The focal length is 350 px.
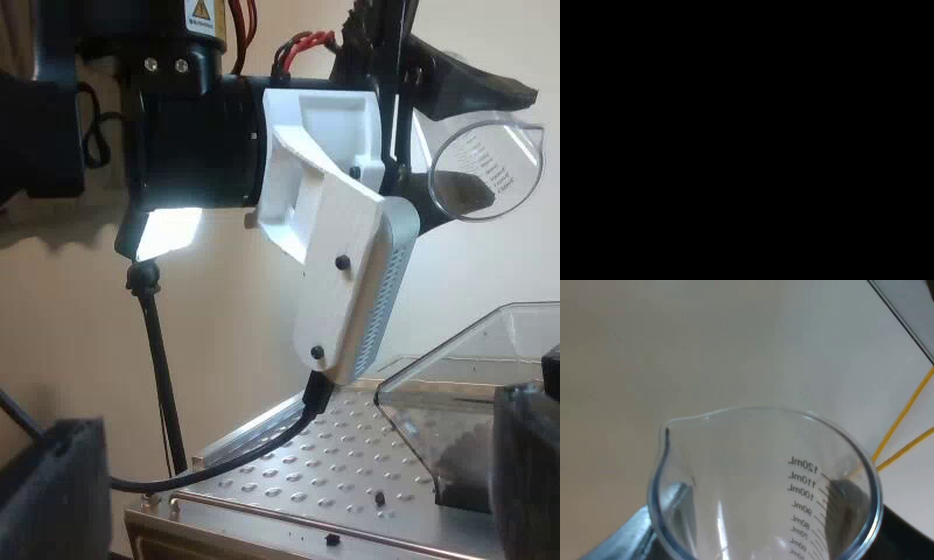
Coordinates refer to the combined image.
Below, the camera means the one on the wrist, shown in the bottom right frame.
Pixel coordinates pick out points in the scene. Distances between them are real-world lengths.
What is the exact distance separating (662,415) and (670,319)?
7.10 inches

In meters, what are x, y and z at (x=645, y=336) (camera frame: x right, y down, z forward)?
(-0.199, -0.173, 0.666)

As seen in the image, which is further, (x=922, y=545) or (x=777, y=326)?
(x=777, y=326)

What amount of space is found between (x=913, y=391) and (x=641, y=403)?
21.69 inches

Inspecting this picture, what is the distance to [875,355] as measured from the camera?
0.724 meters

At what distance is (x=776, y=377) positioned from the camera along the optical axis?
708 mm

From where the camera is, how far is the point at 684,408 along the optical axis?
0.694 m

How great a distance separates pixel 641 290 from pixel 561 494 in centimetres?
41.6

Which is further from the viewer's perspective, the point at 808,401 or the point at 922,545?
the point at 808,401

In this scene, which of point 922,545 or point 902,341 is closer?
point 922,545

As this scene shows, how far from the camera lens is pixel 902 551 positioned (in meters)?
0.073

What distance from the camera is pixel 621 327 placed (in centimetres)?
65.9

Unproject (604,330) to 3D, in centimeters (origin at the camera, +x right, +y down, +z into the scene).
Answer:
(-27.1, -18.0, 65.7)

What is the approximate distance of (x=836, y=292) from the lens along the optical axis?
69.9 cm

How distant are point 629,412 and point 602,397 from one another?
56mm

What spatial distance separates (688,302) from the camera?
26.21 inches

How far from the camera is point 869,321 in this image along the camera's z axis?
2.340 ft
